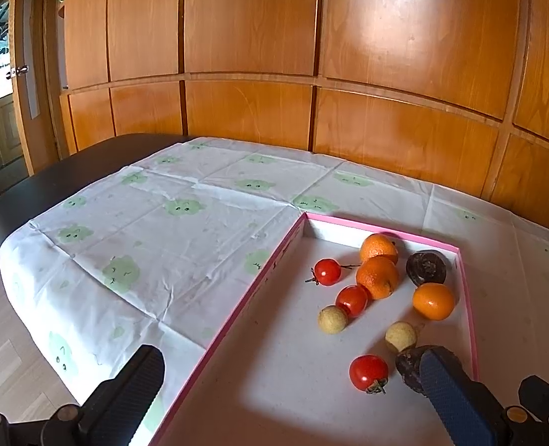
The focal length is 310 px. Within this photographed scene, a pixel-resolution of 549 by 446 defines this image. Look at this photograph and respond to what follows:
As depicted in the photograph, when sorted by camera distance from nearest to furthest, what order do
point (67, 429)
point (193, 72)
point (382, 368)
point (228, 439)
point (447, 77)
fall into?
point (67, 429) < point (228, 439) < point (382, 368) < point (447, 77) < point (193, 72)

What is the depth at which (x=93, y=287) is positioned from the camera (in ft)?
0.922

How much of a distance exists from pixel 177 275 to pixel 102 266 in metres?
0.099

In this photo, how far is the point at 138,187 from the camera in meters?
0.497

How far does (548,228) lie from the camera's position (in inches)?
17.23

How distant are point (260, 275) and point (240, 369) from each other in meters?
0.083

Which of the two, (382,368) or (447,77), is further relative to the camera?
(447,77)

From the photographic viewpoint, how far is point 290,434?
0.163m

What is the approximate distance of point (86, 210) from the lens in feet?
1.418

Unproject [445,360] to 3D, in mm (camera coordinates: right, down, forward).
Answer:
(60, 47, 87)

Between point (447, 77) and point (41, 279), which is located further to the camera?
point (447, 77)

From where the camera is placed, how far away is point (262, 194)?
0.455 meters

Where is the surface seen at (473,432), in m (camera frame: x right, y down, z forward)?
(0.055, 0.056, 0.056)

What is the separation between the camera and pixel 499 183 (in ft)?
1.554

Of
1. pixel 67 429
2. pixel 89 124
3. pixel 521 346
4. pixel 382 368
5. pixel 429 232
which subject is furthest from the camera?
pixel 89 124

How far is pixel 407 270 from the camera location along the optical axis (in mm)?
292

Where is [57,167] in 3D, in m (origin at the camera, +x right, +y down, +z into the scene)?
(-0.557, -0.157, 0.639)

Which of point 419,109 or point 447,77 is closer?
point 447,77

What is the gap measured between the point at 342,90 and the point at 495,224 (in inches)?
14.87

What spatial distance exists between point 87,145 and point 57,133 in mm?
1303

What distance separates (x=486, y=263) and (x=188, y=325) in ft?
1.178

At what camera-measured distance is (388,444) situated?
15.2 cm

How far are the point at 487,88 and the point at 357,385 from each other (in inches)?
21.04
